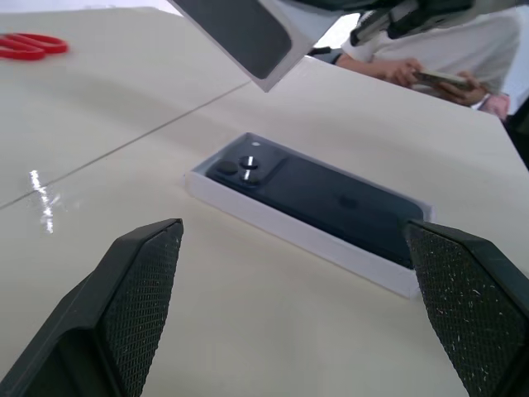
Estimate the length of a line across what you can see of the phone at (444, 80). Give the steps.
Real size ≈ 16.1 cm
Edge pixels: (414, 75), (471, 85)
Size in the image = √((471 - 414)² + (85 - 75)²) = 58 px
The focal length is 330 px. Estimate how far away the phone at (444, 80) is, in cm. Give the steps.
Distance from the camera = focal length · real size / size in the image = 330 · 16.1 / 58 = 91.6 cm
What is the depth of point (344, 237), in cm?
20.4
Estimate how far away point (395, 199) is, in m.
0.25
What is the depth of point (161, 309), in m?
0.08
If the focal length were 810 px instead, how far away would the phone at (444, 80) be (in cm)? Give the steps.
Distance from the camera = focal length · real size / size in the image = 810 · 16.1 / 58 = 224.8 cm
